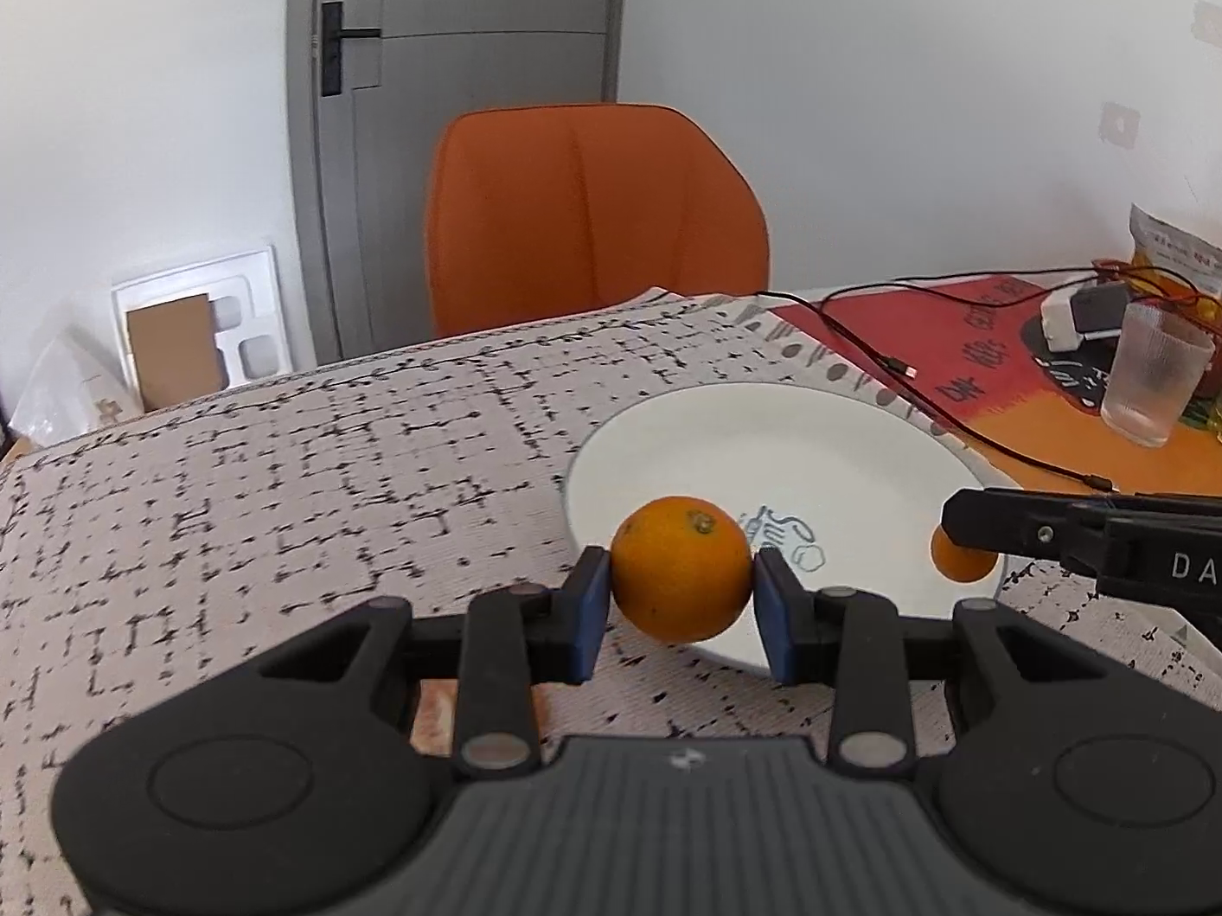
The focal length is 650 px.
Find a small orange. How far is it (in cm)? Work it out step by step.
Pixel: (680, 556)
Edge pixels: (681, 496), (681, 643)
Span in pixels = 643 − 496 = 147 px
Physical span ≈ 3.4 cm
Distance = focal length × physical span ÷ span in pixels = 650 × 3.4 ÷ 147 = 15.0 cm
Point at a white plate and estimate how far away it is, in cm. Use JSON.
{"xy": [838, 482], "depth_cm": 34.5}
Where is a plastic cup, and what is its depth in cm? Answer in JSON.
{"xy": [1165, 353], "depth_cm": 39.8}
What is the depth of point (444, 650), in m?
0.089
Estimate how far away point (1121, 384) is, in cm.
44.9
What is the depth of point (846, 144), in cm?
105.6
